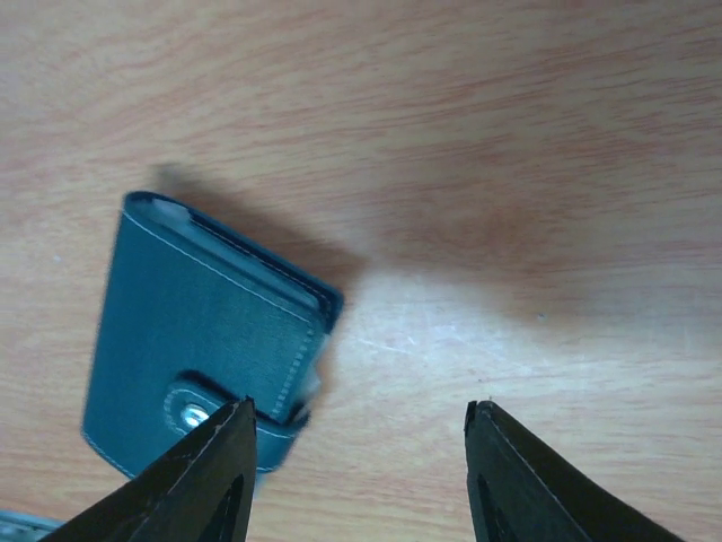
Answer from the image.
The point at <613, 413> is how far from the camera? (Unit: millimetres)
122 millimetres
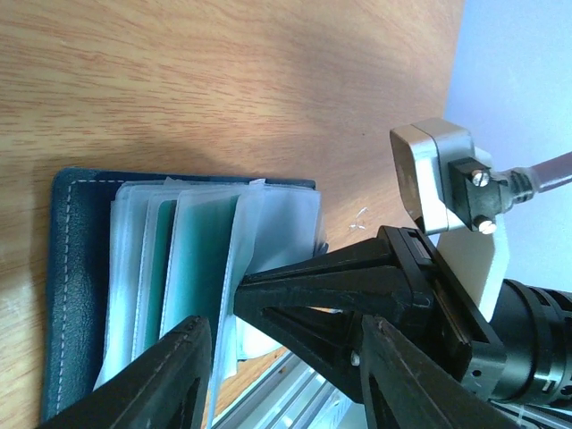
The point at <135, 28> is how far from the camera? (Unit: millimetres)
108 millimetres
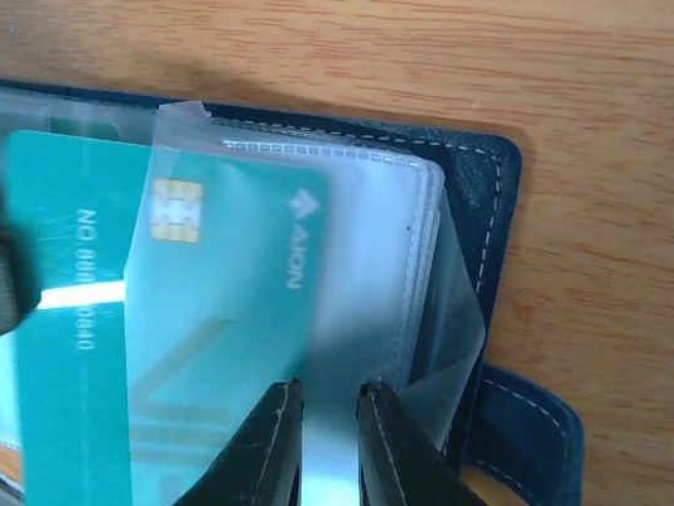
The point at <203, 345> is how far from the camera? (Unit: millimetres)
97 millimetres
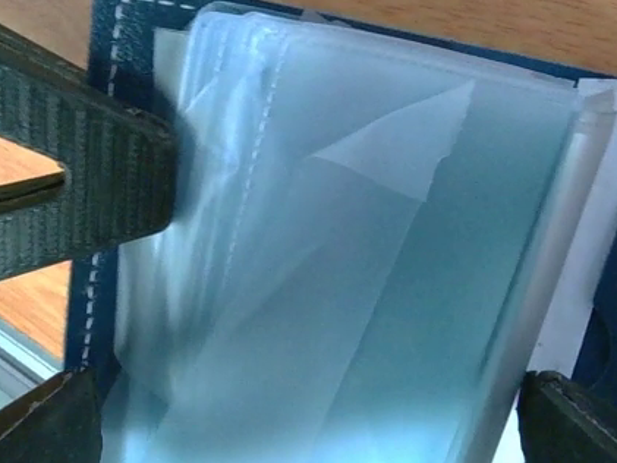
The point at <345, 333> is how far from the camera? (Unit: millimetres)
95 millimetres
